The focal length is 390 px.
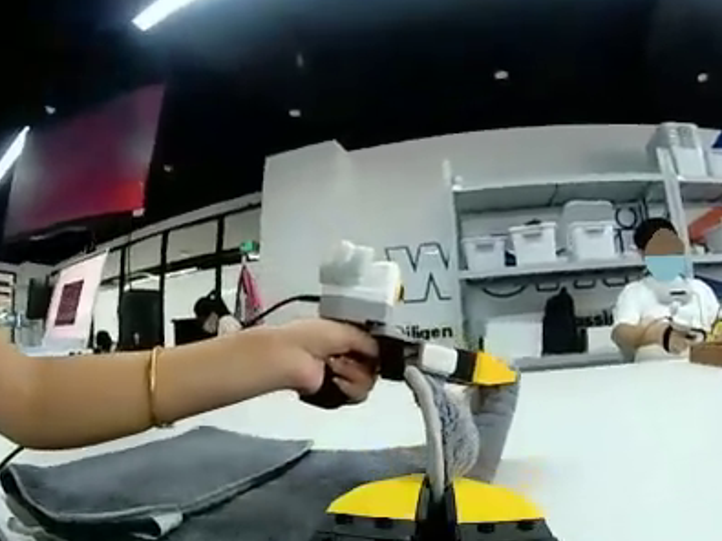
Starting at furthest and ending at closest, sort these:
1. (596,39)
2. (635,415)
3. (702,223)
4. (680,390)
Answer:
(702,223) > (596,39) > (680,390) > (635,415)

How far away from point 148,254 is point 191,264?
37.44 inches

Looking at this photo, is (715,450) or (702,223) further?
(702,223)

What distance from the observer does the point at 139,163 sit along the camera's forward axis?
777 millimetres

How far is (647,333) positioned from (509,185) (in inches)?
56.51

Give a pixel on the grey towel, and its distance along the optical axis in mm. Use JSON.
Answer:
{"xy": [167, 487], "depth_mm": 294}

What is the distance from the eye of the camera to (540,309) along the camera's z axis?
2640mm

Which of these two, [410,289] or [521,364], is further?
[410,289]

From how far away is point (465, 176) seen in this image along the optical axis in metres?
3.016

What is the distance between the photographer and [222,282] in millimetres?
4260

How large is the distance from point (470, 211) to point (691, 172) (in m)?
1.694

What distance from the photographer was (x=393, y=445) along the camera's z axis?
18.04 inches

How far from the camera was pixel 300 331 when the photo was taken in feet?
1.031

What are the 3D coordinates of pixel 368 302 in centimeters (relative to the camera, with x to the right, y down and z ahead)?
(0.6, 2.7, 32.4)

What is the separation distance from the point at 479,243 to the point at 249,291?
1.836 meters

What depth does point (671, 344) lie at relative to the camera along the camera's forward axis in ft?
2.982

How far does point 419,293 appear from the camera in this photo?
2.990m

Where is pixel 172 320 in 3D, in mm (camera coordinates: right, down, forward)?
(-2270, 546, 4216)
